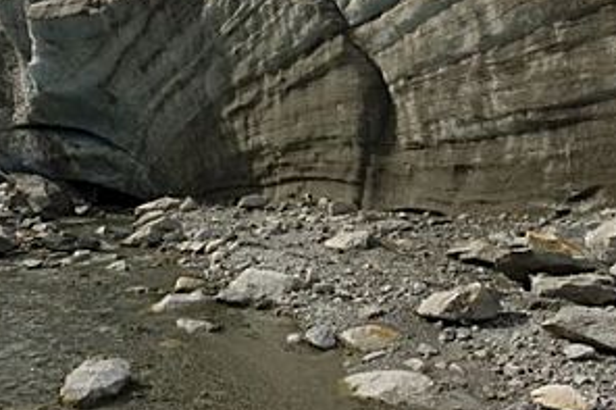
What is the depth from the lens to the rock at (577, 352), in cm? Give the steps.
Edges: (562, 352), (596, 352)
True size parallel to the image plane ≈ 21.9 cm
Apparent size = 596 - 562 = 34 px
Focal length ≈ 670 px
Distance = focal length * true size / apparent size = 670 * 21.9 / 34 = 431.6 cm
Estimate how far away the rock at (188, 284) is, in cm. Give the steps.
Edges: (173, 284), (204, 283)
True size parallel to the image plane ≈ 33.3 cm
Apparent size = sqrt((204 - 173)^2 + (284 - 283)^2) = 31 px
Distance = focal length * true size / apparent size = 670 * 33.3 / 31 = 719.7 cm
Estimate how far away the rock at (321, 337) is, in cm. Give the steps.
Edges: (301, 338), (337, 338)
True size parallel to the image plane ≈ 27.7 cm
Apparent size = 337 - 301 = 36 px
Distance = focal length * true size / apparent size = 670 * 27.7 / 36 = 515.5 cm
